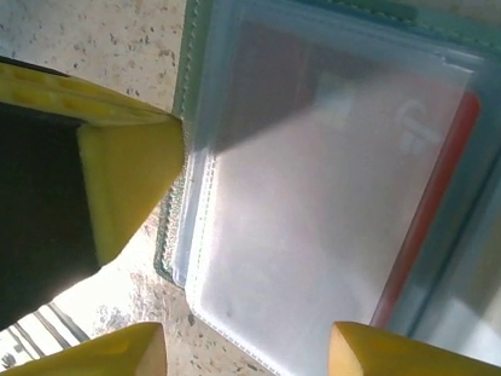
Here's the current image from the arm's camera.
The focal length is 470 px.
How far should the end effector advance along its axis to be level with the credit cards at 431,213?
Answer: 1.3 centimetres
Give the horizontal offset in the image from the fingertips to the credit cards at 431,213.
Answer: 3.7 centimetres right
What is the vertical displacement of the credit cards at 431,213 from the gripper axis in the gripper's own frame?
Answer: 2.3 centimetres up
